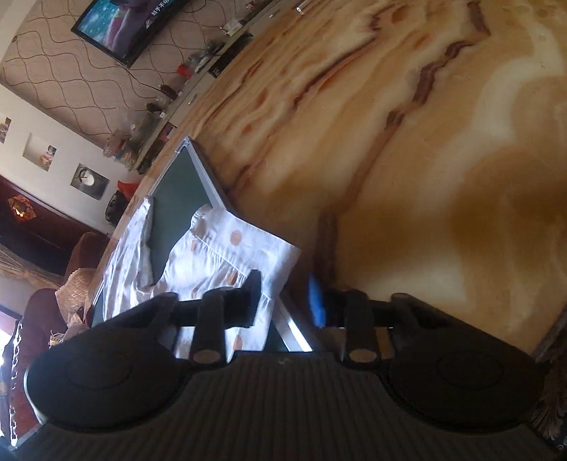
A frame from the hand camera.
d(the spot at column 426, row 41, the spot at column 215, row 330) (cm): 30.6
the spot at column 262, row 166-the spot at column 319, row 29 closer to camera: spot at column 262, row 166
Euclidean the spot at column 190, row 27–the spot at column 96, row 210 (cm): 188.8
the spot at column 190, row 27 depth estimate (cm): 165.7
